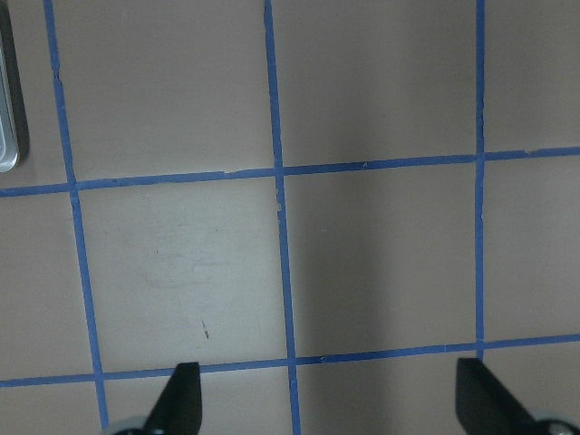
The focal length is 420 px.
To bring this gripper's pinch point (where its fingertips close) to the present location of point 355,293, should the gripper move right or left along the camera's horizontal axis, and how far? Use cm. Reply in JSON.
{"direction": "right", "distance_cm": 6.5}

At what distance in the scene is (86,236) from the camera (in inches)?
19.49

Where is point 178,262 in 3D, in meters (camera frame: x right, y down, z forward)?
(-0.136, 0.052, 0.503)

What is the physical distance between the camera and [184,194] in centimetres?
49.3

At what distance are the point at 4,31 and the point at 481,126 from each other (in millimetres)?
548

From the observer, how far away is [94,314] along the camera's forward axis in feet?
1.67

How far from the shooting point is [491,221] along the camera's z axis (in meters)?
0.51

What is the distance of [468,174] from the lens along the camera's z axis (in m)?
0.50

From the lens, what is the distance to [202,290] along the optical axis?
1.671 feet

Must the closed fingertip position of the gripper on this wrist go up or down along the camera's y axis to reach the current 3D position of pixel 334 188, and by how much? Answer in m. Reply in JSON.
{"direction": "up", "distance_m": 0.094}

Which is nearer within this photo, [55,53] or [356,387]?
[55,53]

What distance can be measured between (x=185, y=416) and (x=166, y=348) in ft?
1.38

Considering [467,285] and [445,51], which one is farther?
[467,285]

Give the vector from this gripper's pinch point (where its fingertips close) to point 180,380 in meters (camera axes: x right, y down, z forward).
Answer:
(-0.047, -0.007, -0.028)

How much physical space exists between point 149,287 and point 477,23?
49.0cm

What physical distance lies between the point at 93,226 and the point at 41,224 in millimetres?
61

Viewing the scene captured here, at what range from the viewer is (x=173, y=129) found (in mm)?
482

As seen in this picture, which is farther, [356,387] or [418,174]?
[356,387]

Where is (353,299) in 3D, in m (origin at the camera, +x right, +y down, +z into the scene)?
(0.076, 0.099, 0.517)

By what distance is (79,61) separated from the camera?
46.9 centimetres

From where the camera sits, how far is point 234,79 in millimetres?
477

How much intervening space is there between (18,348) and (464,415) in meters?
0.55

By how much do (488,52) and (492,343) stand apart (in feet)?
1.16

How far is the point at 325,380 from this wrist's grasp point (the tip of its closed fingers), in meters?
0.40

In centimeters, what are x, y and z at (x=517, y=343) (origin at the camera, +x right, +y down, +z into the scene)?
(28.6, 15.7, 53.3)
